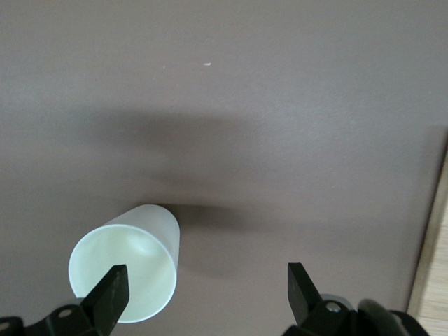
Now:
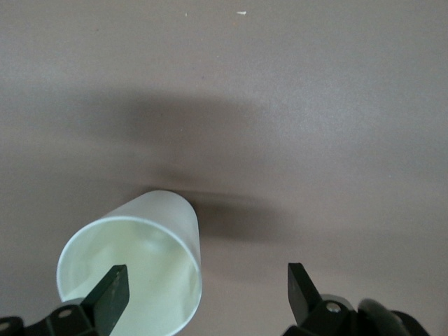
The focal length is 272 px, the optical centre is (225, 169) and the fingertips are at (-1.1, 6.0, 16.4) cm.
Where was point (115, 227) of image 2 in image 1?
[114, 233]
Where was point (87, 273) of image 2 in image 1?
[90, 273]
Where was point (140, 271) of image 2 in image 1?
[132, 270]
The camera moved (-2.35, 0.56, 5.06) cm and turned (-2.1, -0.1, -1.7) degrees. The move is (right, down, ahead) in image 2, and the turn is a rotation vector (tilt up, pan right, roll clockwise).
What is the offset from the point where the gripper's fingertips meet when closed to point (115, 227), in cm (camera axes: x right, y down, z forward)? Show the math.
Same point in image 1: (114, 233)
Lens distortion: small
Without the rotation = (114, 233) rotated by (2.1, 0.1, 1.7) degrees = (114, 219)
Shift in y = 219 - 227 = -8 px, too small to triangulate
Depth ≈ 19.7 cm
Right of the camera = (x - centre x) × depth / focal length = (115 - 225) × 19.7 / 272 = -8.0 cm
Down from the camera = (y - centre y) × depth / focal length = (227 - 169) × 19.7 / 272 = 4.2 cm
Offset = (right, down, depth) - fingertips = (-8.0, 4.2, 19.7) - (-1.1, 6.0, 16.4) = (-6.9, -1.8, 3.3) cm
Would closing now pinch that exact spot? no
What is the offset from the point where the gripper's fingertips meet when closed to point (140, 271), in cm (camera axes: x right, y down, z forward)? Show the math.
Same point in image 1: (132, 270)
Lens distortion: small
Without the rotation = (132, 270) rotated by (2.1, 0.1, 1.7) degrees = (131, 256)
Shift in y = 256 - 271 = -15 px
Pixels from centre = 256 - 169 = 87 px
Depth = (focal length × move down - pixels from centre × move ahead) / shift = (272 × 0.56 - 87 × 5.06) / (-15) = (152.32 - 440.22) / (-15) = -287.9 / (-15) = 19.2 cm
Right of the camera = (x - centre x) × depth / focal length = (140 - 225) × 19.2 / 272 = -6.0 cm
Down from the camera = (y - centre y) × depth / focal length = (271 - 169) × 19.2 / 272 = 7.2 cm
Offset = (right, down, depth) - fingertips = (-6.0, 7.2, 19.2) - (-1.1, 6.0, 16.4) = (-4.9, 1.2, 2.8) cm
Would closing now pinch that exact spot? no
